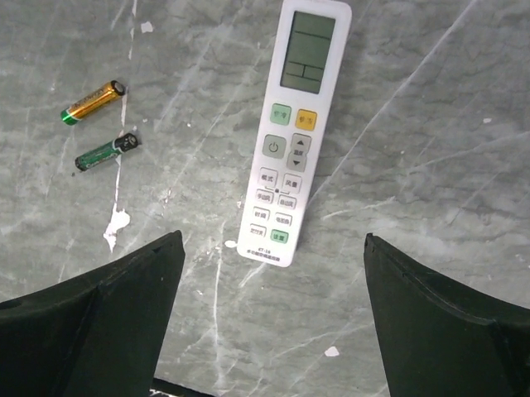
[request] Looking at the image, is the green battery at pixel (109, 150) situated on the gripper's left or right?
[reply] Left
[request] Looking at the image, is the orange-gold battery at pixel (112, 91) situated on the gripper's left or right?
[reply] Left
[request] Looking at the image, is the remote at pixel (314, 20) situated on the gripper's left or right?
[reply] Right
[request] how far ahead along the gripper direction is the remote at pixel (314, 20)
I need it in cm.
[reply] 10.1 centimetres
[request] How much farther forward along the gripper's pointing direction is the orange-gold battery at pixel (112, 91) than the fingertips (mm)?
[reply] 103 millimetres
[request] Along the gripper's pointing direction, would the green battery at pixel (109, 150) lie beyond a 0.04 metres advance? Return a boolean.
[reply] True
